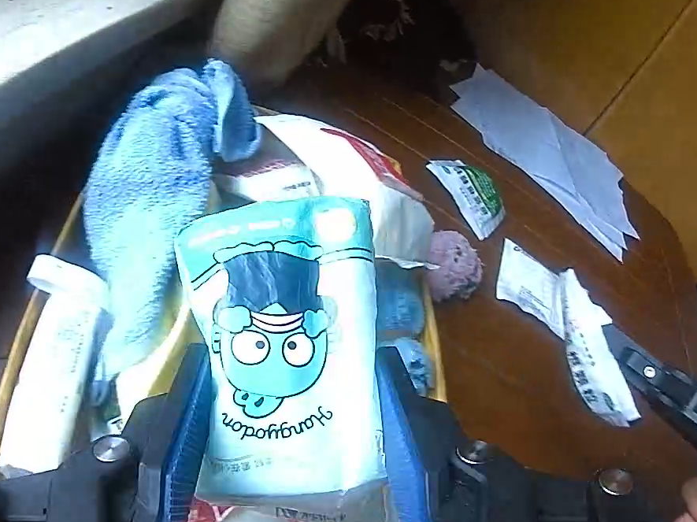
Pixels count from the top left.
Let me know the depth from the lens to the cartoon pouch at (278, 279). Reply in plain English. In camera coordinates, the cartoon pouch at (278, 279) has a depth of 115 millimetres.
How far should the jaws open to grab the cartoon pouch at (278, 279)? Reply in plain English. The cartoon pouch at (278, 279) is approximately 38 millimetres in width.
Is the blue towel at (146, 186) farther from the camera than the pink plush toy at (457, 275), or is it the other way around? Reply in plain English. Between the blue towel at (146, 186) and the pink plush toy at (457, 275), the object deeper in the scene is the pink plush toy.
